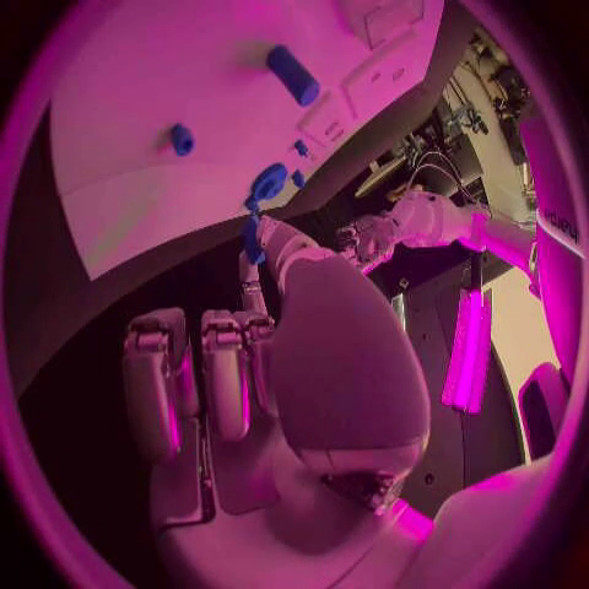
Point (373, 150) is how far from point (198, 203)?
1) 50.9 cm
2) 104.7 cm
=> 1) 50.9 cm
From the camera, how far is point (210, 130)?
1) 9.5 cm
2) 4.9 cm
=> 1) 9.5 cm
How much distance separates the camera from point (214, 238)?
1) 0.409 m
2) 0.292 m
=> 2) 0.292 m
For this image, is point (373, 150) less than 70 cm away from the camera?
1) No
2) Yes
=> 2) Yes
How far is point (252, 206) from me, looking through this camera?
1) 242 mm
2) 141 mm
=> 1) 242 mm
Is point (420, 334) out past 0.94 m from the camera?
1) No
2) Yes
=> 2) Yes
